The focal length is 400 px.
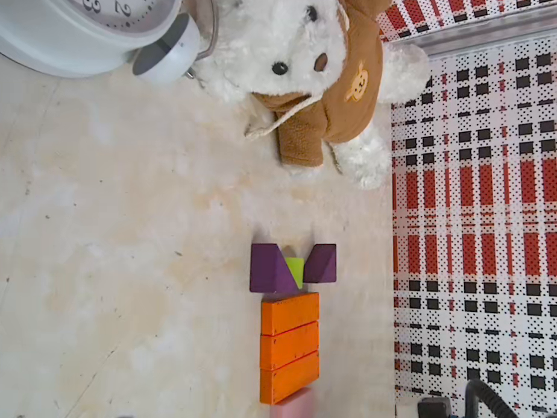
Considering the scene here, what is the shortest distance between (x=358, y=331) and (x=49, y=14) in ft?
1.634

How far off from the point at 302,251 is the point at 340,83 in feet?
0.570

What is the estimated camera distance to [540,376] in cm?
60.6

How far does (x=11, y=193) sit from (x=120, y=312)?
0.291 feet

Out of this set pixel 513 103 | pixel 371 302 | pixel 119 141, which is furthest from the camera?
pixel 513 103

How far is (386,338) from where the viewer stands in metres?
0.665

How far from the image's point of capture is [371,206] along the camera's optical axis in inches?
24.77

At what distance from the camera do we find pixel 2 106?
0.225m

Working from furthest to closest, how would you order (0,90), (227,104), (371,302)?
(371,302)
(227,104)
(0,90)

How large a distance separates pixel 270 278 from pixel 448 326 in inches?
18.52

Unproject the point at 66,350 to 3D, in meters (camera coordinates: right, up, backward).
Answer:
(-0.115, -0.073, -0.245)

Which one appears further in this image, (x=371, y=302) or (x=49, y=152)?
(x=371, y=302)

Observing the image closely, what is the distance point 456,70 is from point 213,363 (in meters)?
0.652

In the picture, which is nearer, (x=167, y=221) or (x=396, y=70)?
(x=167, y=221)

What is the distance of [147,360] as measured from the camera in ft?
0.941

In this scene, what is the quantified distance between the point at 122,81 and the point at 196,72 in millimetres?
64

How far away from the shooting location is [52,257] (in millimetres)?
241

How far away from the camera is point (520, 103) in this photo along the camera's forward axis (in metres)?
0.655

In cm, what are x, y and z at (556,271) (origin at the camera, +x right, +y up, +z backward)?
(45.2, -9.4, -60.4)

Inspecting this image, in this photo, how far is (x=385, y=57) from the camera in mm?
447

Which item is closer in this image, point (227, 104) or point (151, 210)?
point (151, 210)

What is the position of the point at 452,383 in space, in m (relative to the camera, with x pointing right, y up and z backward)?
(0.309, -0.288, -0.683)

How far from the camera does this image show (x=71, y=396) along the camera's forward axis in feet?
0.806
